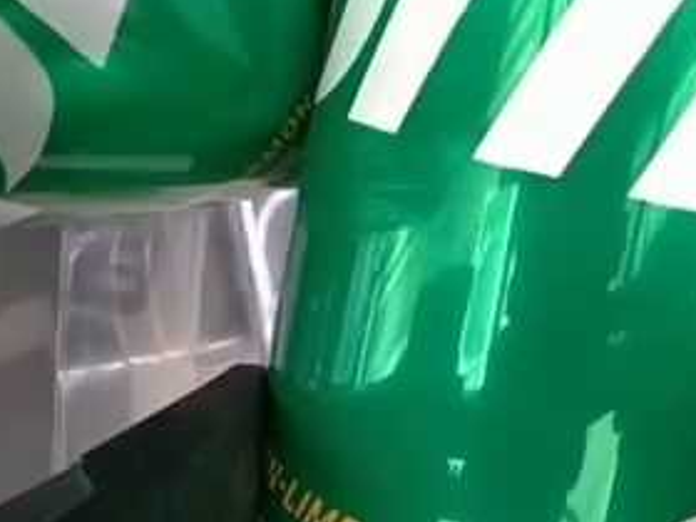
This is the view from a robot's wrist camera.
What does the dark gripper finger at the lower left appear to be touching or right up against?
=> A green can
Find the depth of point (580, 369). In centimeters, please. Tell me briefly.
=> Around 7.7 centimeters.
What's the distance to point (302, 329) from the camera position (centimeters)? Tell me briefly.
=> Estimated at 8.9 centimeters.
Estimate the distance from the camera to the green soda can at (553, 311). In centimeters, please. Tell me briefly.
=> 7.6 centimeters or so.
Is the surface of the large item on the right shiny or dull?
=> Its surface is shiny, with bright reflections on it.
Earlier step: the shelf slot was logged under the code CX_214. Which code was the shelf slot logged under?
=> The shelf slot was logged under the code CX_214.
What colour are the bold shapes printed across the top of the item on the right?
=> The bold printed shapes are white.
